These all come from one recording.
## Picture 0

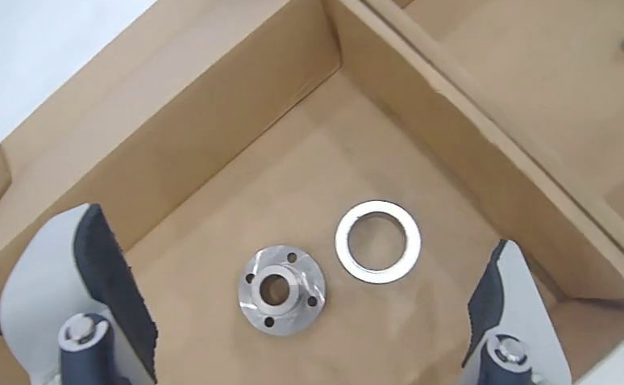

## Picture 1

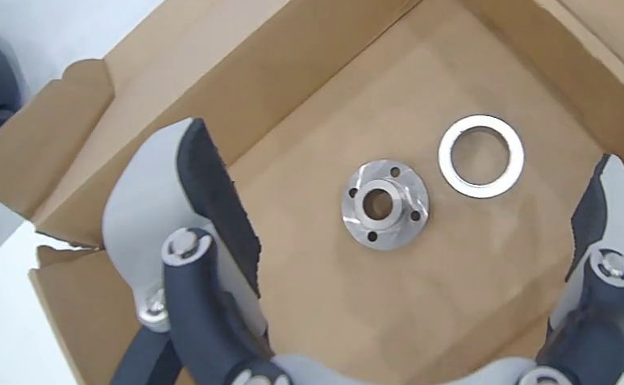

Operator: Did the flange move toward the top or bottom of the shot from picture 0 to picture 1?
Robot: top
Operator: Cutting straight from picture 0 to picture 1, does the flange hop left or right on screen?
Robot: right
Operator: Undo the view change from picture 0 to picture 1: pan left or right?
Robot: right
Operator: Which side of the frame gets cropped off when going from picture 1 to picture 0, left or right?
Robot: left
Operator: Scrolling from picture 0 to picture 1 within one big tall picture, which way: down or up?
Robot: down
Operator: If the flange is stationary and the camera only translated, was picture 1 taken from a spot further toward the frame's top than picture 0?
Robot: no
